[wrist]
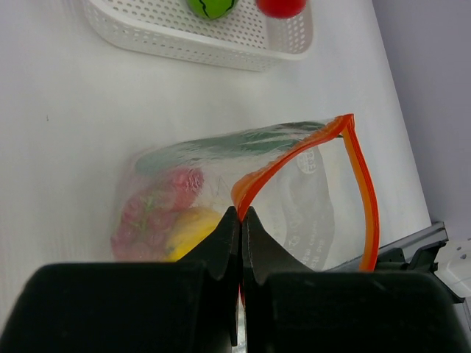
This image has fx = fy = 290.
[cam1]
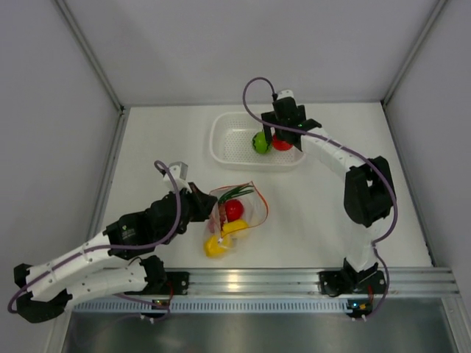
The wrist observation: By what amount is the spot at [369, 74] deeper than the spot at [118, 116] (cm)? 31
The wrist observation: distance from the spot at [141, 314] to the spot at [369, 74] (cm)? 76
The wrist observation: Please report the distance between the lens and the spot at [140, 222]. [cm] 31
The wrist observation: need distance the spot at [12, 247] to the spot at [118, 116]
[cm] 18
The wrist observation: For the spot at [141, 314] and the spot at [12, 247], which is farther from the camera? spot at [12, 247]
